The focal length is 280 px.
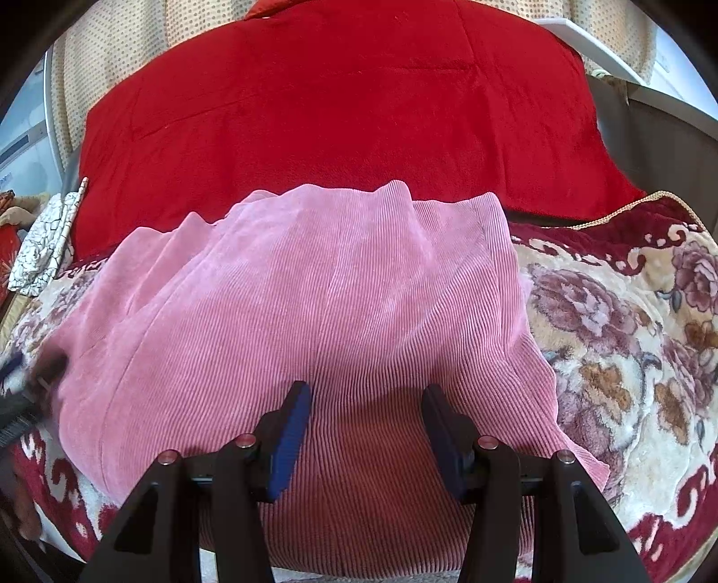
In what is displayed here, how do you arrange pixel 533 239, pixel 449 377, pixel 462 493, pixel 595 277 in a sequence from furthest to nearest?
1. pixel 533 239
2. pixel 595 277
3. pixel 449 377
4. pixel 462 493

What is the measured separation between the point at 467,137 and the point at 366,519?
446 mm

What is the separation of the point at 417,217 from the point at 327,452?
16.2 cm

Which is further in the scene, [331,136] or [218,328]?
[331,136]

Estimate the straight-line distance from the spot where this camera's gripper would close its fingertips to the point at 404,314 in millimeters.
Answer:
42

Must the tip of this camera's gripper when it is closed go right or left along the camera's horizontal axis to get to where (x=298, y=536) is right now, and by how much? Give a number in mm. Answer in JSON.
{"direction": "left", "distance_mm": 25}

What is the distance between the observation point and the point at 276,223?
188 millimetres

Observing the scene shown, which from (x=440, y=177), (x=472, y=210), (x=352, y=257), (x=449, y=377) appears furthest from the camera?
(x=440, y=177)

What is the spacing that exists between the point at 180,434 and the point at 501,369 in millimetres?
143

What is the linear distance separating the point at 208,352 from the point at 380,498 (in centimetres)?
9.8

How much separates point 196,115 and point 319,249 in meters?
0.491

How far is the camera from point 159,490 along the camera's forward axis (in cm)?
4.9

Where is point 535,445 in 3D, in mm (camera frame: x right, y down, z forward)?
(68, 51, 84)

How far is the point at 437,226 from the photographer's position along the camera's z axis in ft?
0.589

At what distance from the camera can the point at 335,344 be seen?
0.419 ft

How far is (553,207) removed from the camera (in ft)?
1.113

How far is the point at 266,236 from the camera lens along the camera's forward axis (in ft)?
0.583

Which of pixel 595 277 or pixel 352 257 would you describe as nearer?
pixel 352 257

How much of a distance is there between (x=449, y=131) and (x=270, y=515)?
458mm

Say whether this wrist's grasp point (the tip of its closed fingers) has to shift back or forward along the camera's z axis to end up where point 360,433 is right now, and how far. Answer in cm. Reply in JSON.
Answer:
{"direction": "back", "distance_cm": 2.3}

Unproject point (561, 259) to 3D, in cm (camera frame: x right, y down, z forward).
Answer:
(23.8, -6.8, 26.3)

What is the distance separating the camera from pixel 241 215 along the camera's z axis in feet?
0.713

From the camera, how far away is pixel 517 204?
1.115 feet

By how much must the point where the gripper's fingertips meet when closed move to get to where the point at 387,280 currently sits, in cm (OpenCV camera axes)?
(1.2, -5.6, 2.0)

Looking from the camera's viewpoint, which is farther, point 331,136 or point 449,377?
point 331,136

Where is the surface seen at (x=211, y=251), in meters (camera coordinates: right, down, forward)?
(-0.113, -0.047, 0.177)

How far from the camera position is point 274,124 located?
35.3cm
